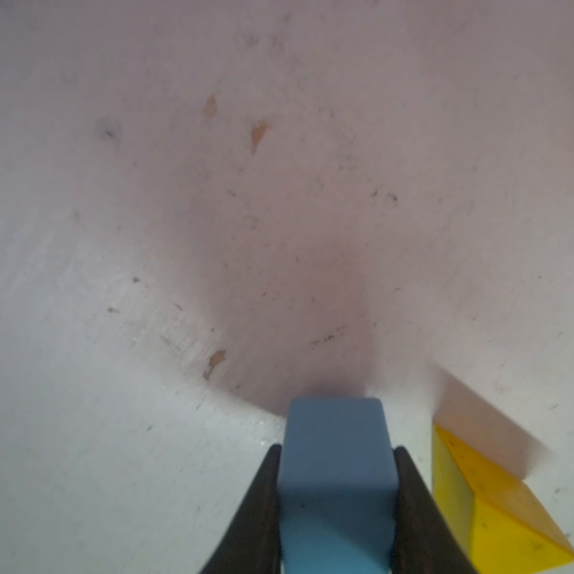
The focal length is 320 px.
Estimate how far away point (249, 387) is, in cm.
10.4
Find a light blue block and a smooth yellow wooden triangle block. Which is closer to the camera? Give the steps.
Light blue block: at (337, 469), depth ~ 7.8 cm
Smooth yellow wooden triangle block: at (509, 536), depth ~ 10.0 cm
Compare the depths: 7.8 < 10.0
Closer: light blue block
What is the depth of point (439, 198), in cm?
9.4
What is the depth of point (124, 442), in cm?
10.3
